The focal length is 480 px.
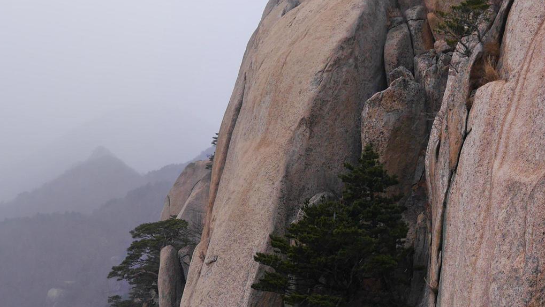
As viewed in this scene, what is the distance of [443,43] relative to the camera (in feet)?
54.9

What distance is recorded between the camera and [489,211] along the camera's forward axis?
26.7ft

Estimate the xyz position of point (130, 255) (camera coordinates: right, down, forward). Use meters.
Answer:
(-8.05, 5.77, 26.64)

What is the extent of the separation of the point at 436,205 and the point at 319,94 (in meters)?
6.63

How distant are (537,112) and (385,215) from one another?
18.9 ft

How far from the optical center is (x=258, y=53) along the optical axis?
2327cm

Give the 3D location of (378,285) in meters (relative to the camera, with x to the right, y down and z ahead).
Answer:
(2.95, 3.68, 13.33)

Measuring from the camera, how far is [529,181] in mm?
7165

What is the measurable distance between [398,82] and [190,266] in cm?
1100

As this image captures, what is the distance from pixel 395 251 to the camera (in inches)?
497

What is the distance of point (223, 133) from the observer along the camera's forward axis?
23371 millimetres

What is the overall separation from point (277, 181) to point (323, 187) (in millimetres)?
1556

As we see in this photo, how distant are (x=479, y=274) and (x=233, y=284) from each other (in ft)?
28.9

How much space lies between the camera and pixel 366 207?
12677 millimetres

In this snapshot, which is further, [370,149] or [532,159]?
[370,149]

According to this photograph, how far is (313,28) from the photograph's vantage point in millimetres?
19310

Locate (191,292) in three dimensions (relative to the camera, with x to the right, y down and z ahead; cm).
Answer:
(-307, 529, 1789)

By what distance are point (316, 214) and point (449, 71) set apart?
5113 mm

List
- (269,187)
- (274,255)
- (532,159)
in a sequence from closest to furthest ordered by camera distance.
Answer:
1. (532,159)
2. (274,255)
3. (269,187)

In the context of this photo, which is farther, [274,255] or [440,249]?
[274,255]

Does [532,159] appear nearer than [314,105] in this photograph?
Yes

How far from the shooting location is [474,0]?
43.8 ft

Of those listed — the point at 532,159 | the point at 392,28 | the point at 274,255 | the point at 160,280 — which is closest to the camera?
the point at 532,159
